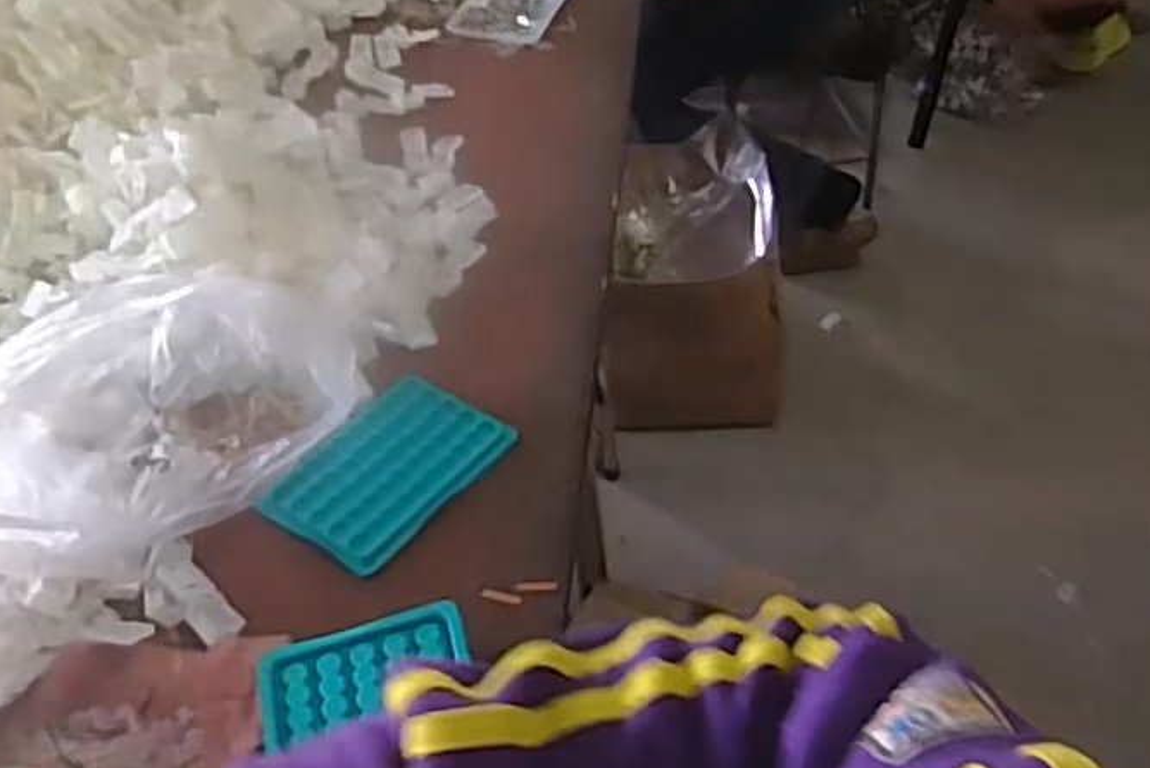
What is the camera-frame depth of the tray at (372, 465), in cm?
61.8
